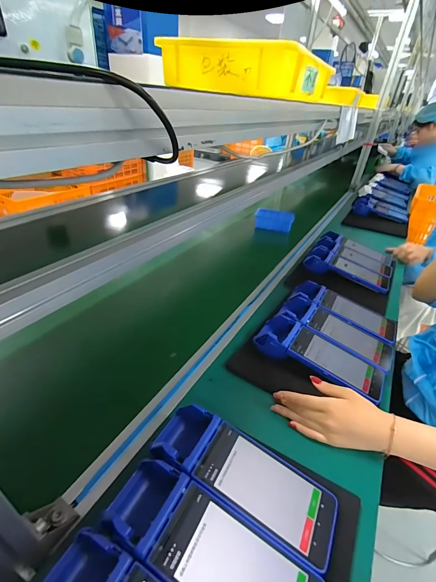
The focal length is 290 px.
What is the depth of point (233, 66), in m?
0.593
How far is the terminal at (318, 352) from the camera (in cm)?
52.7
